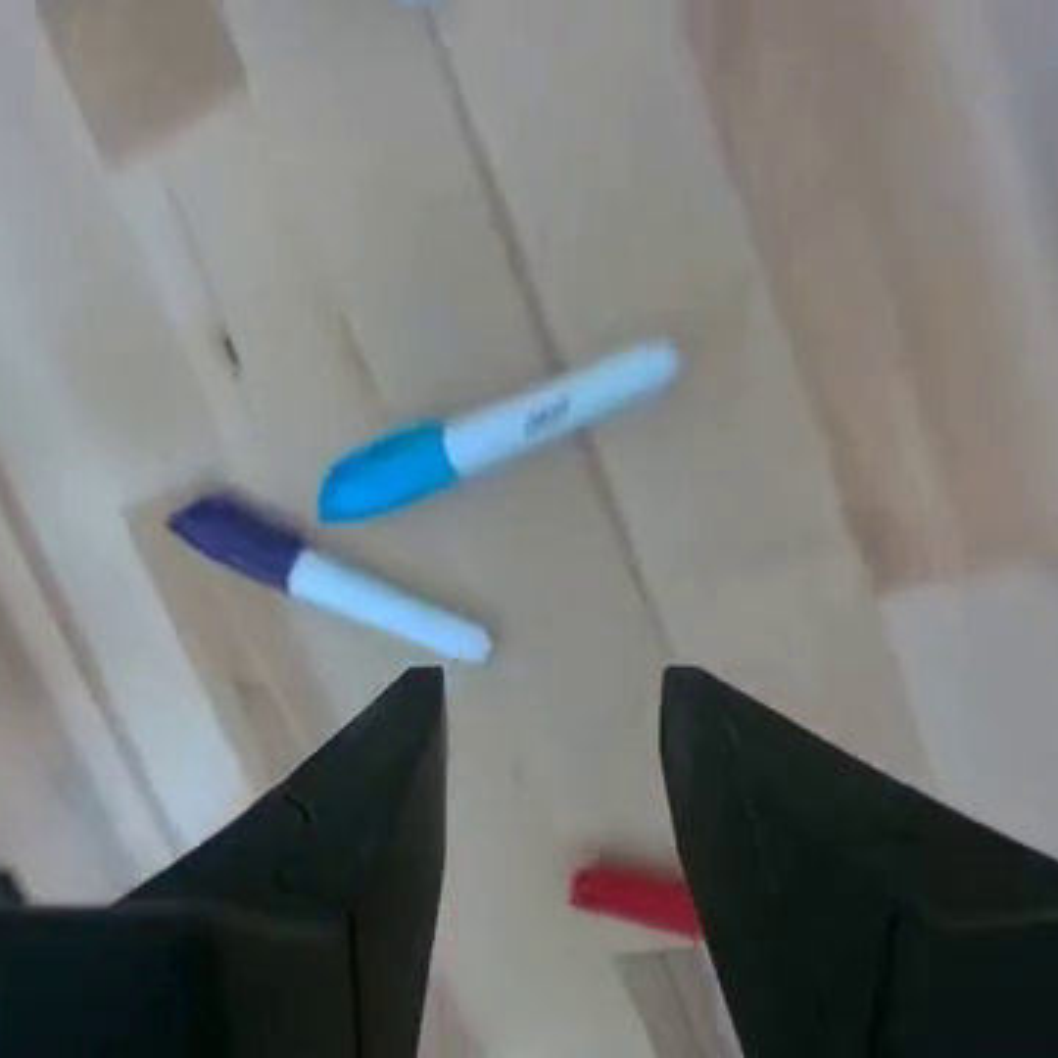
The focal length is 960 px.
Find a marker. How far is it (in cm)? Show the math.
Position in the image: (436, 454)
Endpoints: (319, 504), (674, 349)
Size in pixels = √((674 − 319)² + (504 − 349)²) = 387 px
Actual size ≈ 8.7 cm
Distance from the camera = focal length × actual size / size in pixels = 960 × 8.7 / 387 = 21.6 cm
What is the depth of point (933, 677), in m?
0.189
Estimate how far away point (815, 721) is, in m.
0.201
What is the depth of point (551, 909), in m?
0.244
